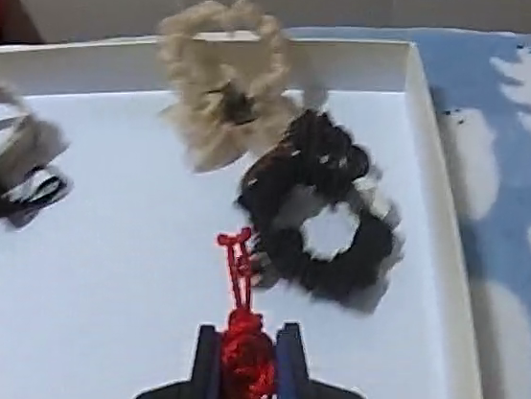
Jaw opening for the black scrunchie @ x=315, y=156? -> 7.1cm
What does the cream scrunchie @ x=230, y=113 measure lengthwise? -> 8.1cm
Can you estimate how wide the cream scrunchie @ x=230, y=113 actually is? -> 5.7cm
